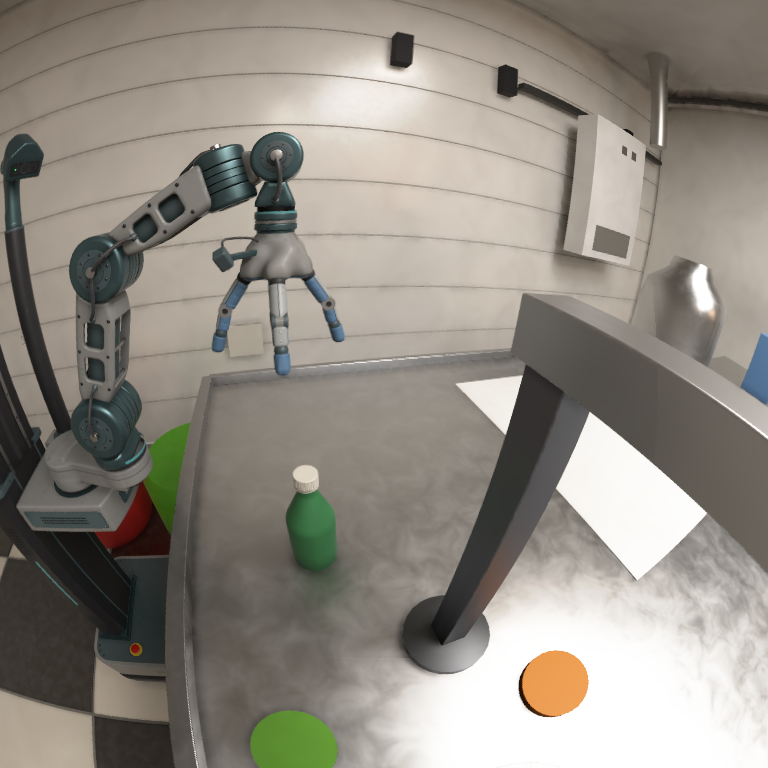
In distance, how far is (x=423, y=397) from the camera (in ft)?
3.088

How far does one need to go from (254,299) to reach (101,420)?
4.776 ft

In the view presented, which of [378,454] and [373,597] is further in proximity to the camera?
[378,454]

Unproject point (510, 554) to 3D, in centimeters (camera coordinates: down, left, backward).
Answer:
(14.3, -10.6, -25.6)

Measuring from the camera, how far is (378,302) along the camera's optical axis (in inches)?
79.18

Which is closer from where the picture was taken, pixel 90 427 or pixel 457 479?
pixel 90 427

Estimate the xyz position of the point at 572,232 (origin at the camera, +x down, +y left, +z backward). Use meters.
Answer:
(-1.021, -1.270, -1.961)

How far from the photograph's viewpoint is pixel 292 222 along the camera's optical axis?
41.8 centimetres

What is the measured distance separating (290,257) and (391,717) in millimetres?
588

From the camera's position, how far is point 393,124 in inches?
59.57

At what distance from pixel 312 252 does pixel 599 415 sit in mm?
1819

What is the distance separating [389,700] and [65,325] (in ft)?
7.392

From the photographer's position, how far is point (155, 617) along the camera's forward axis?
791mm

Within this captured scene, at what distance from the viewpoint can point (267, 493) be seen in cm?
59.9

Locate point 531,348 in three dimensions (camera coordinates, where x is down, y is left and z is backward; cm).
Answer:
(-2.0, -8.5, -18.8)

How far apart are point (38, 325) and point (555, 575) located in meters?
1.155

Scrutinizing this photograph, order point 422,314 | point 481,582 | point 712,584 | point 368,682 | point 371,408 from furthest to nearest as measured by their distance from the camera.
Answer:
1. point 422,314
2. point 371,408
3. point 712,584
4. point 368,682
5. point 481,582

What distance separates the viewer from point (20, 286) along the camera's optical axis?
43.4 cm

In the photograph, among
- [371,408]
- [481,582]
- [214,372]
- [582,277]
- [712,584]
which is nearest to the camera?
[481,582]

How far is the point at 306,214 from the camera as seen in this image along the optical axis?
1.634m

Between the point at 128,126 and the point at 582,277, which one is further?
the point at 582,277

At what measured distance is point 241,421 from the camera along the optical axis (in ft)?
2.577

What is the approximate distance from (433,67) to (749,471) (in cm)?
223.8
